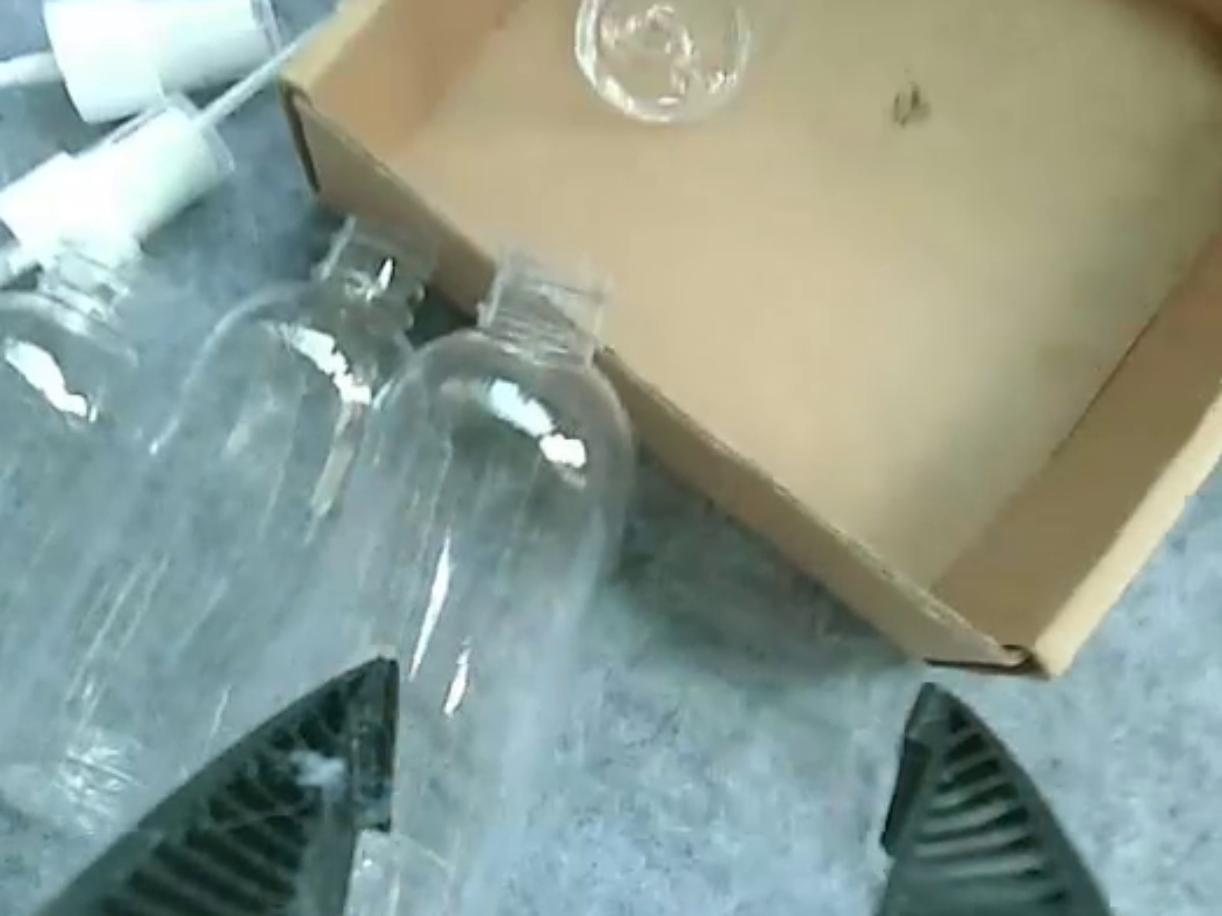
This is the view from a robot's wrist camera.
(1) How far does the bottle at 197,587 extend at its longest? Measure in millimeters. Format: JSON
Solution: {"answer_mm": 120}
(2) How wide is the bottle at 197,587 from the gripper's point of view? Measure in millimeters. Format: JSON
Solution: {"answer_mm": 35}
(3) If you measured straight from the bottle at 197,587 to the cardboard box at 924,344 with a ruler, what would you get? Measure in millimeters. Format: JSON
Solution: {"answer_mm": 148}
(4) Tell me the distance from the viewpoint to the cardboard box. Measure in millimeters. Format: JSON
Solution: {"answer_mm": 208}
